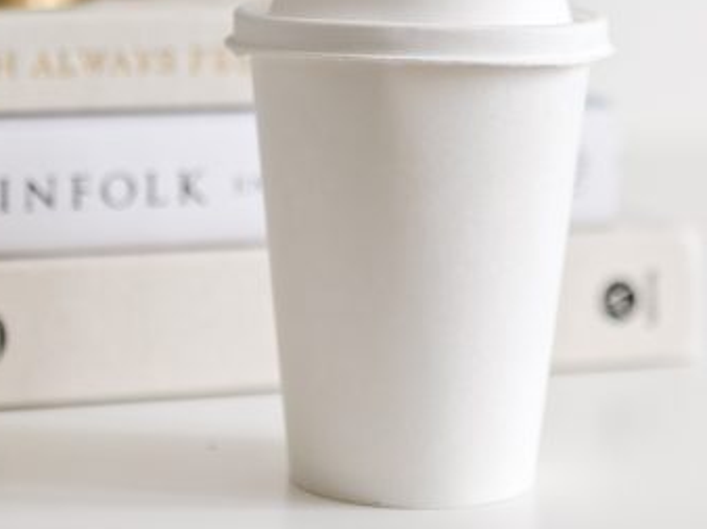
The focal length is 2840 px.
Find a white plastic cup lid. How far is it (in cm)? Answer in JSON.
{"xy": [423, 11], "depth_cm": 66.8}
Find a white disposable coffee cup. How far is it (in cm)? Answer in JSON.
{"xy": [415, 214], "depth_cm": 66.7}
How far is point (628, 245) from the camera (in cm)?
83.0
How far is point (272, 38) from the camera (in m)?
0.676
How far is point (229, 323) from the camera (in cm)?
80.1
